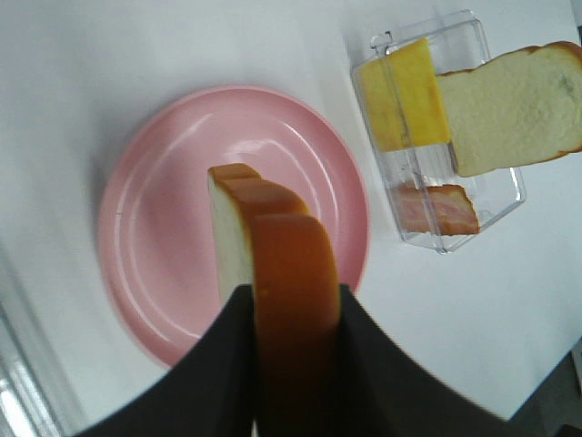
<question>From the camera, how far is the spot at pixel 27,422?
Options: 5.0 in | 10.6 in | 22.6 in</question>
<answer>10.6 in</answer>
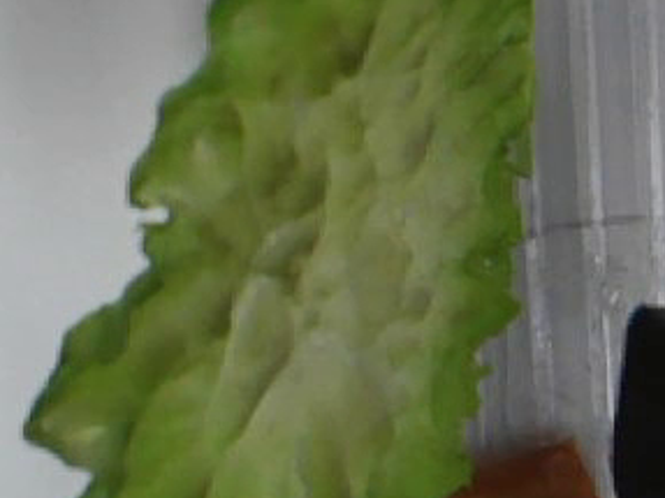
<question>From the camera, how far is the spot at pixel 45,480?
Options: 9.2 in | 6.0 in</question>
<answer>9.2 in</answer>
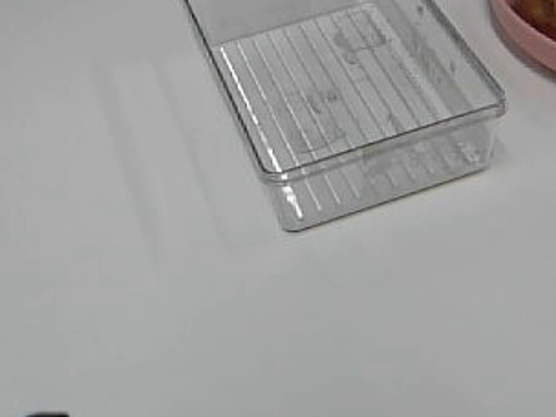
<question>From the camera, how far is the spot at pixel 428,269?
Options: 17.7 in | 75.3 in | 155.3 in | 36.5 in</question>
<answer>17.7 in</answer>
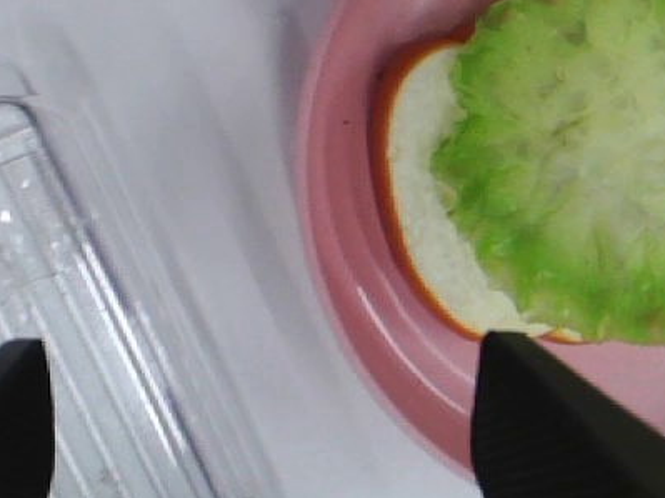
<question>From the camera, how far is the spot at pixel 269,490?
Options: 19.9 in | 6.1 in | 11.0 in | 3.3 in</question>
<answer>11.0 in</answer>
